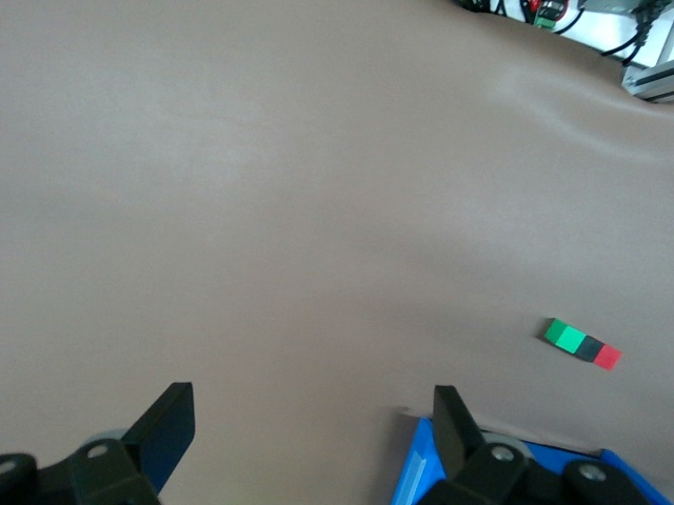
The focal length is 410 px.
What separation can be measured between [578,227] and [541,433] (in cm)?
33.7

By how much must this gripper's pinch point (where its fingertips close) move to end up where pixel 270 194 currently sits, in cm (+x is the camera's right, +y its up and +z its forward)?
(-9.0, 15.3, 42.2)

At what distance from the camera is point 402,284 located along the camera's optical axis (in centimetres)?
61.4

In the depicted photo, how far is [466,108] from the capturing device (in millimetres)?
582

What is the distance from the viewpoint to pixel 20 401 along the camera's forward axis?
613 mm

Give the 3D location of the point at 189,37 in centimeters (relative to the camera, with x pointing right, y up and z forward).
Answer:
(-20.6, 29.9, 55.1)

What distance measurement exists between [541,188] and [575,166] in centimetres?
5.9

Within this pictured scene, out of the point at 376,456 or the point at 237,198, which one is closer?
the point at 237,198

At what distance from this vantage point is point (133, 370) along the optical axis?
2.011 feet

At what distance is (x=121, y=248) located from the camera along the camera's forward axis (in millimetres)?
586

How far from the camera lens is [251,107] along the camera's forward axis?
56.7 cm

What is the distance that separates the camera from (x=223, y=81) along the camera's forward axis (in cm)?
56.1

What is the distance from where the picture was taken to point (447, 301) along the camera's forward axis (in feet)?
2.04

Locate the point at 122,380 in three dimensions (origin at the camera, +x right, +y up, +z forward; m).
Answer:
(-0.330, -0.187, 0.614)

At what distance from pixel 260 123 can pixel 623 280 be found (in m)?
0.60

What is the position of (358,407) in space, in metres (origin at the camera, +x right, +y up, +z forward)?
(0.029, -0.236, 0.638)

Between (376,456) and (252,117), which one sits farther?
(376,456)

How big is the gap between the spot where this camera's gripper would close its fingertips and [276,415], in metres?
0.51

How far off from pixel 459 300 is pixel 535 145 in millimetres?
253

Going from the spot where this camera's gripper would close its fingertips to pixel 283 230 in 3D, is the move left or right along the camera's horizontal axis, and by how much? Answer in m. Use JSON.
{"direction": "left", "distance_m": 0.072}

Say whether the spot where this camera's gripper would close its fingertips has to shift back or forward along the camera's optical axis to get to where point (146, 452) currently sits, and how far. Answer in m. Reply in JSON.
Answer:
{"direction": "back", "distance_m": 0.048}

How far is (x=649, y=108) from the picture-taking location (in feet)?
1.94

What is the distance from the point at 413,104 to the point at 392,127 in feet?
0.14

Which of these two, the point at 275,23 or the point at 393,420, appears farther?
the point at 393,420

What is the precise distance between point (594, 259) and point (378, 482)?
490mm
